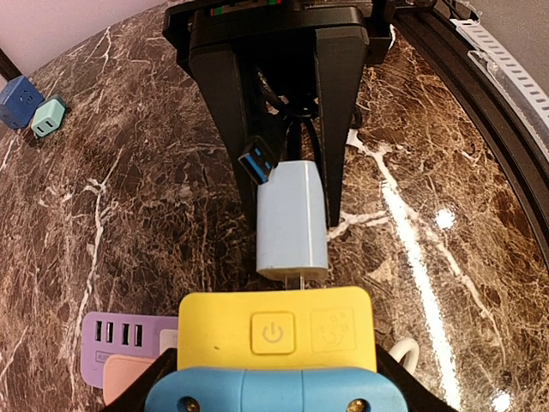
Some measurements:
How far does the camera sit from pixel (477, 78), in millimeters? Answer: 220 mm
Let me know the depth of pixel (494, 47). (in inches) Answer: 9.2 in
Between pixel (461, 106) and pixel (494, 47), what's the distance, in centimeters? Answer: 13.7 cm
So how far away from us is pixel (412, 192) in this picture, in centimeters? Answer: 18.5 cm
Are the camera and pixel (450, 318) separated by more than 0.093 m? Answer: yes
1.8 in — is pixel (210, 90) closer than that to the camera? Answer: no
